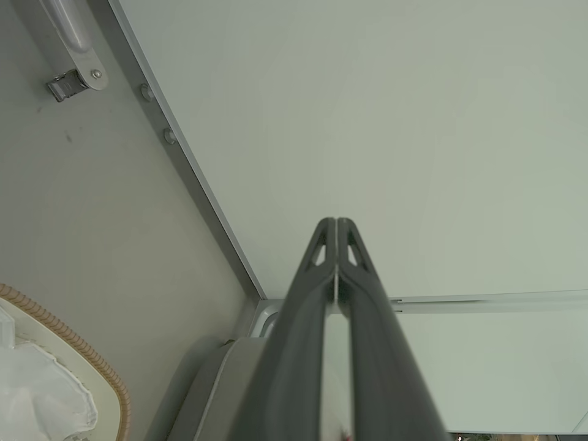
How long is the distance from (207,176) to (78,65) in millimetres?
304

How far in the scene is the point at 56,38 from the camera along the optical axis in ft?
1.605

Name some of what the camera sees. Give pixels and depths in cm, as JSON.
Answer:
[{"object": "basket", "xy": [76, 348], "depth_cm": 35.5}]

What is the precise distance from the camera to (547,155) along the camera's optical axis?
0.482m

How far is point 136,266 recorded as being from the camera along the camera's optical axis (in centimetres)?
61.5

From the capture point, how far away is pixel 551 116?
44.3 centimetres

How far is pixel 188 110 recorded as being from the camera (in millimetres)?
612

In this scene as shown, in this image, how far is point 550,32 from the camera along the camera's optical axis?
0.377 m

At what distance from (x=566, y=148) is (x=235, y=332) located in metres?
0.910

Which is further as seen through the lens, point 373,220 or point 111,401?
point 373,220

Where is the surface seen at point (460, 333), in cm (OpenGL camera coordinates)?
(47.9, -32.8, -81.9)

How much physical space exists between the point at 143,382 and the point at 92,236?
29.7 cm

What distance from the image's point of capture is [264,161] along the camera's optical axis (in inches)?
25.32

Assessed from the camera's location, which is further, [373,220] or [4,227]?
[373,220]

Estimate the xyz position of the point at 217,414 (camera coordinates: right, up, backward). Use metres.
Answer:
(-0.148, -0.381, -0.606)

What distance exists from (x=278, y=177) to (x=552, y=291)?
726 mm

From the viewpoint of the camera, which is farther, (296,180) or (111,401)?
(296,180)

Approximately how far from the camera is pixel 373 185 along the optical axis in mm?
617
